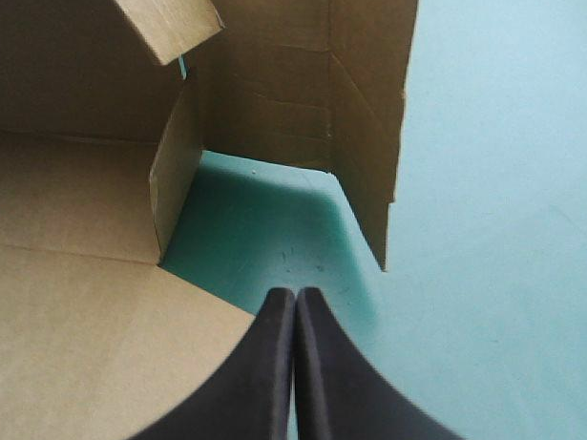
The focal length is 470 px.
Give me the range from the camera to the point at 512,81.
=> 0.408 m.
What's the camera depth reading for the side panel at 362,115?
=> 0.242 m.
